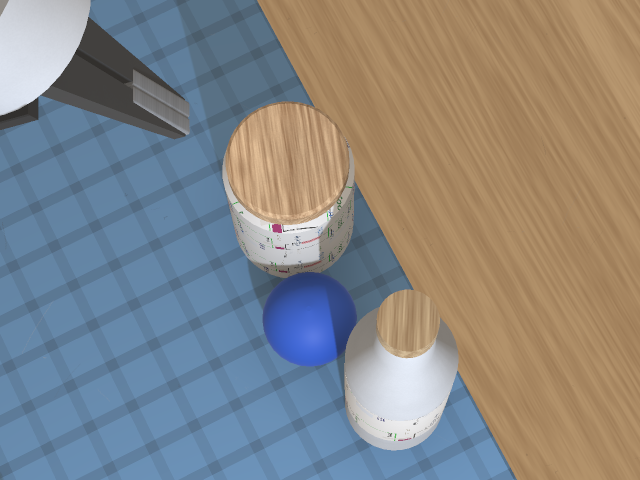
Operator: How far does the ball located at x=309, y=319 sit from the bottle located at x=399, y=371?
[A] 8.0cm
[B] 4.4cm
[C] 14.5cm
Robot: C
Operator: Range to the ball located at x=309, y=319?
[A] 45.8cm
[B] 96.8cm
Robot: B
Operator: How far off is the bottle located at x=399, y=371 from whoever took this picture?
[A] 83.1cm
[B] 44.2cm
Robot: A
Operator: What's the camera depth reading for the jar located at x=290, y=188?
[A] 91.0cm
[B] 141.7cm
Robot: A
